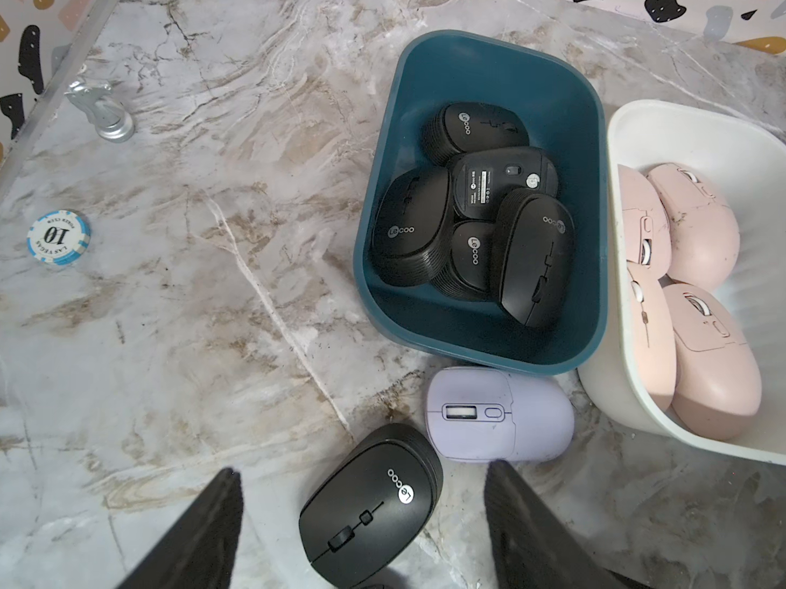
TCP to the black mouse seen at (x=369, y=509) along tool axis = 7cm
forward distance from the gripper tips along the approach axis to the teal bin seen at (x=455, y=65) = 29cm
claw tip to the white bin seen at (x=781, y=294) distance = 38cm
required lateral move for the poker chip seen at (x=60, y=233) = left
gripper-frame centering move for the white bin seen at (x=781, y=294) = right by 33cm, down by 5cm
